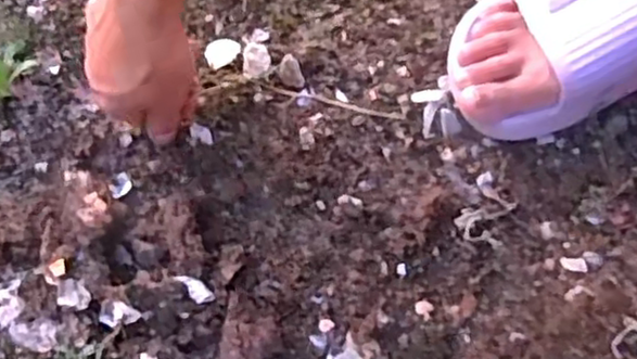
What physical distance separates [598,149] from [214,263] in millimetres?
284

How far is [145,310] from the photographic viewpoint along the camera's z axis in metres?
0.468

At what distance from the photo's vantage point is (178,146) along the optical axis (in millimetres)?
522

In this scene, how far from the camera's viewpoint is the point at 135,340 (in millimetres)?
471

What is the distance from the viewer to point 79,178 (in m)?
0.503

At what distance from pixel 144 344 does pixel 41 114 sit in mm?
183

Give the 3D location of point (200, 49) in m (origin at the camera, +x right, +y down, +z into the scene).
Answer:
(-0.089, -0.097, 0.556)

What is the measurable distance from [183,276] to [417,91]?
218 millimetres

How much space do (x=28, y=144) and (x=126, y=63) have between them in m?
0.137

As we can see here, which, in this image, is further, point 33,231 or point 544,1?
point 544,1

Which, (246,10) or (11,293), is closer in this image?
(11,293)

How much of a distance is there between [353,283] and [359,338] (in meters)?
0.037

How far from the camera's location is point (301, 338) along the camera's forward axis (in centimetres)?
48.4

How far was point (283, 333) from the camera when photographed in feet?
1.579

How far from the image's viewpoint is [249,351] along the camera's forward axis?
463 millimetres

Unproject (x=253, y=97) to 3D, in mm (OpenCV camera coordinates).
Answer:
(-48, -59, 536)

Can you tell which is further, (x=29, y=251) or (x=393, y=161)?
(x=393, y=161)

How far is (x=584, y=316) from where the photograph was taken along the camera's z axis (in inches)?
20.20

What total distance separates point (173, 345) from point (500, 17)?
324mm

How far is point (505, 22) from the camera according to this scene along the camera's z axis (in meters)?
0.548

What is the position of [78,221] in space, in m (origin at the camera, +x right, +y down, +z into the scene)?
(-0.157, 0.028, 0.476)
